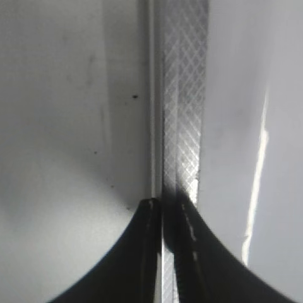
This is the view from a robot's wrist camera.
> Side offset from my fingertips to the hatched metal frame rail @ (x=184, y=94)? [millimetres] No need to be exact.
Right by 8mm
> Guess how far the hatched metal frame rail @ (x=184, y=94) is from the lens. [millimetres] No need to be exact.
Roughly 110mm
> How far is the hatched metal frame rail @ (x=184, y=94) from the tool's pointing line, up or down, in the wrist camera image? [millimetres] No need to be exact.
Up by 49mm
